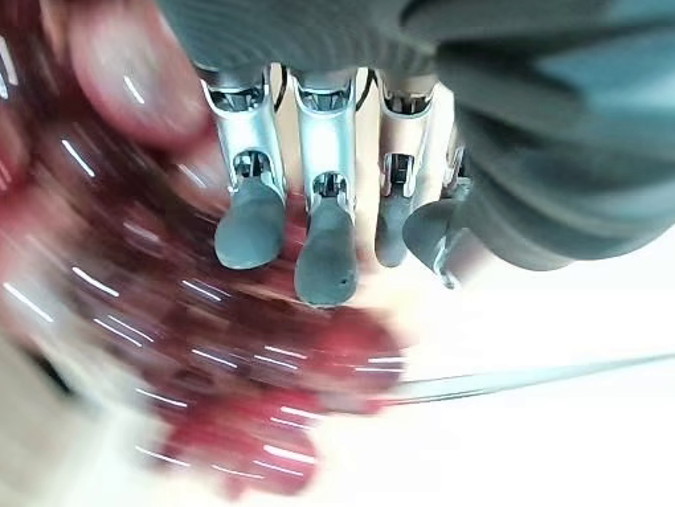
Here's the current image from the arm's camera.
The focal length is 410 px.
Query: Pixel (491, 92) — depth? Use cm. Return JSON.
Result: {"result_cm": 5.1}
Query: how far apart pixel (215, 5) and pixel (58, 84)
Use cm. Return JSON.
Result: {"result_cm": 9.4}
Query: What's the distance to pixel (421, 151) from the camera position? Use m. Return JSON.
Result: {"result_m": 0.155}
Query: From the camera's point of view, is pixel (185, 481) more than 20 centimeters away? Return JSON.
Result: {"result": false}
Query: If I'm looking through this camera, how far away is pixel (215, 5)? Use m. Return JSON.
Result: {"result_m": 0.068}
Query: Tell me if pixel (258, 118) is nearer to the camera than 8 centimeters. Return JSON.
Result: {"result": false}
